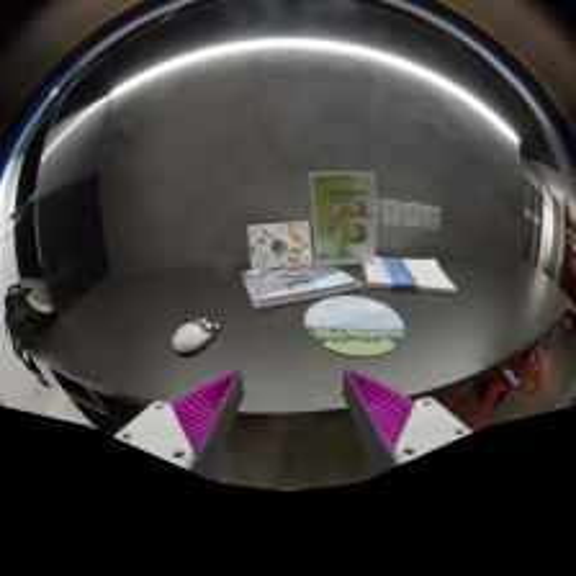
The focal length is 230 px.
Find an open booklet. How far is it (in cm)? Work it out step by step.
Location: (291, 268)
Edge pixels: (246, 291), (351, 276)
Size in pixels = sqrt((351 - 246)**2 + (291 - 276)**2) = 106 px
Physical size ~ 30.8 cm
Distance = focal length * physical size / size in pixels = 230 * 30.8 / 106 = 66.8 cm
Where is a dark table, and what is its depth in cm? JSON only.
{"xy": [155, 304], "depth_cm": 56.4}
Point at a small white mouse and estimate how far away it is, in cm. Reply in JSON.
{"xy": [196, 335], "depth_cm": 39.5}
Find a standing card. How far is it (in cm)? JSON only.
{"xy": [343, 212], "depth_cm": 68.1}
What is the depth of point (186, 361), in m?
0.367
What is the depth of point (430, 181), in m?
0.696
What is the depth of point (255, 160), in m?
0.673
